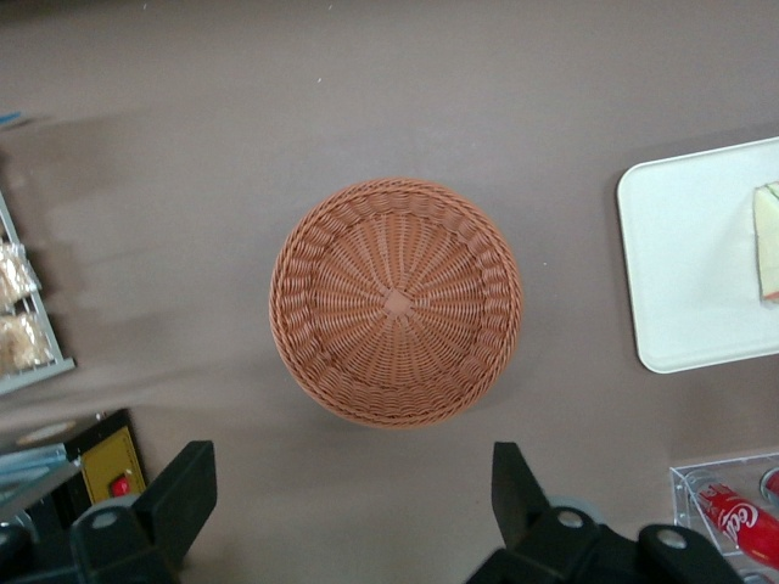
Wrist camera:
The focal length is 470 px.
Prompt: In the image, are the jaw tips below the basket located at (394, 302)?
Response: yes

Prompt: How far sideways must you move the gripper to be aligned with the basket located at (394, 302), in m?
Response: right 0.017 m

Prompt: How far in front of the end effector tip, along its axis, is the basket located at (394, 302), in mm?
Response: around 423 mm

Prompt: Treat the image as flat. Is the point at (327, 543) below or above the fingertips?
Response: below

